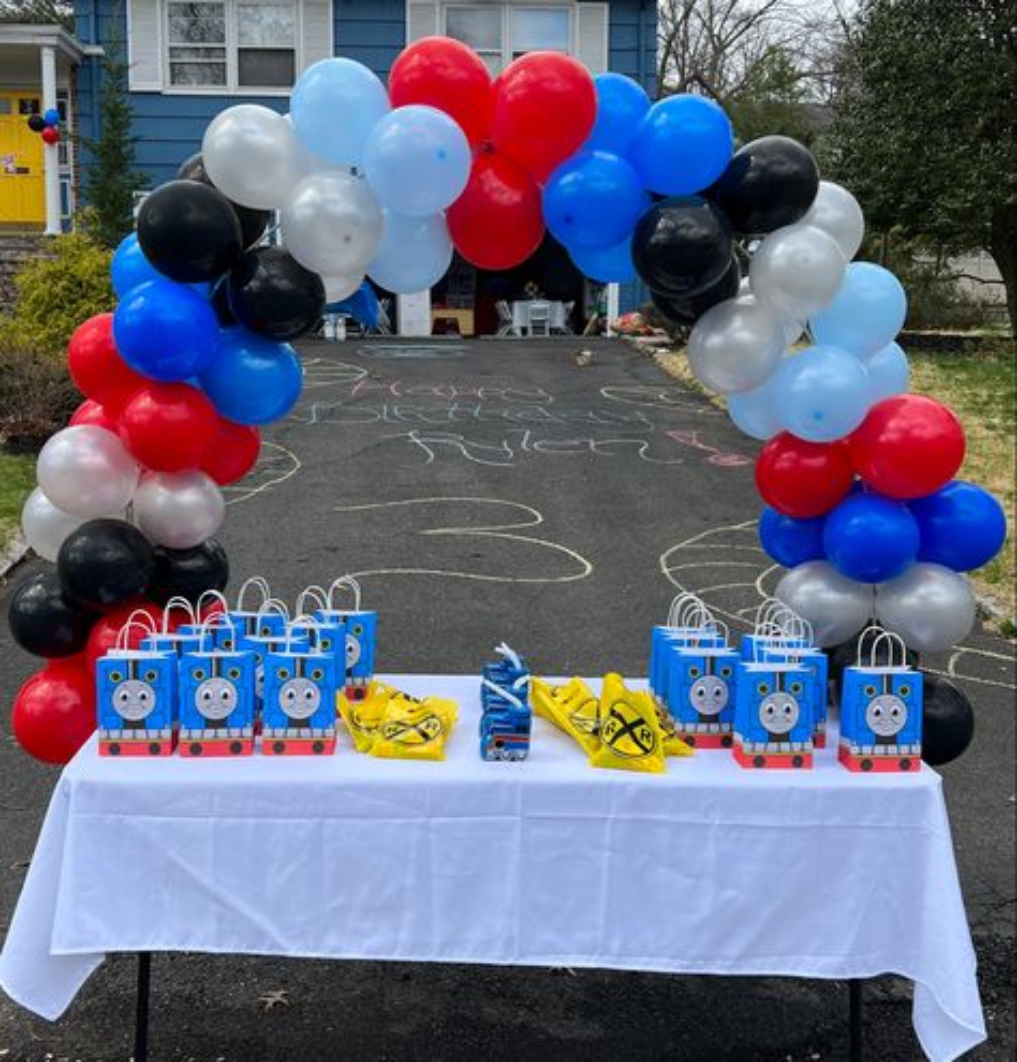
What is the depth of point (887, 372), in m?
3.848
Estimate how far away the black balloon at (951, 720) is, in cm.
363.7
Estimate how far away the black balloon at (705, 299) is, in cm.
370.7
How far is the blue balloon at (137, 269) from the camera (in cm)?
372.9
